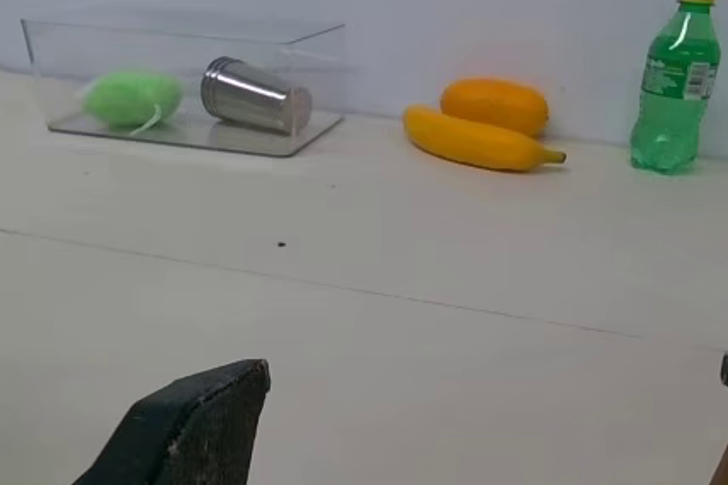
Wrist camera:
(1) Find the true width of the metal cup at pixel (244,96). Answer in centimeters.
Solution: 5.1 cm
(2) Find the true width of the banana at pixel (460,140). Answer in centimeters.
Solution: 3.8 cm
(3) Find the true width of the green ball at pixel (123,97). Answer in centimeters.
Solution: 4.8 cm
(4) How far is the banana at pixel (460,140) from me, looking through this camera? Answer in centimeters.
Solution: 60.0 cm
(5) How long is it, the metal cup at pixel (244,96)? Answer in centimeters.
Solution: 10.3 cm
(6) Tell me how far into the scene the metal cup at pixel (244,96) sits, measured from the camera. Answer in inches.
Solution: 24.5 in
